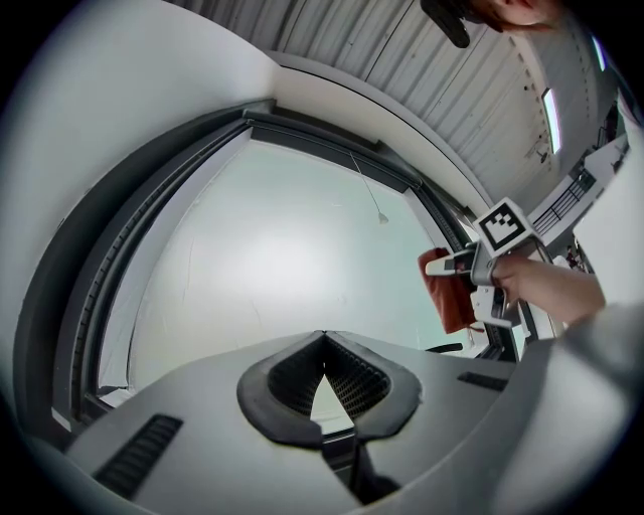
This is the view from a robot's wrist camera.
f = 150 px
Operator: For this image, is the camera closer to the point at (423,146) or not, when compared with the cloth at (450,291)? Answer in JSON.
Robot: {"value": false}
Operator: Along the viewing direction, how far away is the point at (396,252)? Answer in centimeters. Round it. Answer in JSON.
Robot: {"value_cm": 40}
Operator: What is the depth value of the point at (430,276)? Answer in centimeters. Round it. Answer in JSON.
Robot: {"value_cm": 25}
